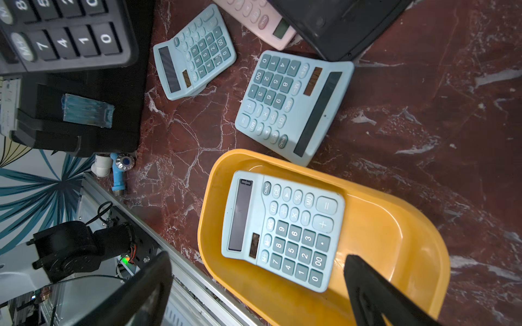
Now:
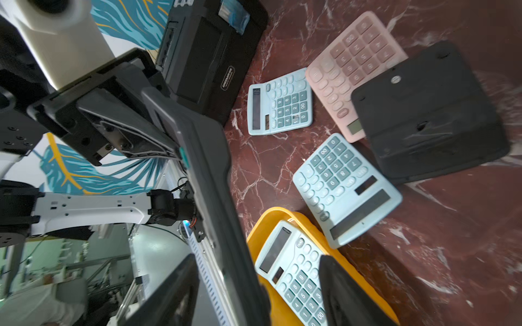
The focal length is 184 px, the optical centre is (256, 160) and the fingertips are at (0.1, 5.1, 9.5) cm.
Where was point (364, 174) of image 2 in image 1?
[307, 70]
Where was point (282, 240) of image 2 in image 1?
[244, 197]
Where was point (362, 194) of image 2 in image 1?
[313, 91]
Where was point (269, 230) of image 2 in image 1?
[224, 195]
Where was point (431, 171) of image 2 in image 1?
[367, 34]
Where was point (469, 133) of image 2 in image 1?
out of view
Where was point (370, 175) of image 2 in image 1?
[313, 68]
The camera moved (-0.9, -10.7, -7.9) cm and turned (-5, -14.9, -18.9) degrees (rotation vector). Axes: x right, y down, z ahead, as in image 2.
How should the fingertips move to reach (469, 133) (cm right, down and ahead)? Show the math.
Match in image 1: out of view, so can't triangulate
Depth ≈ 19.9 cm
Right of the camera ≈ 23.2 cm
Down from the camera ≈ -2.7 cm
From the fingertips = (right, down, depth) − fingertips = (23.2, -2.7, 19.9) − (0.1, 5.1, 9.5) = (23.1, -7.8, 10.4) cm
Is that point where the fingertips would close? no
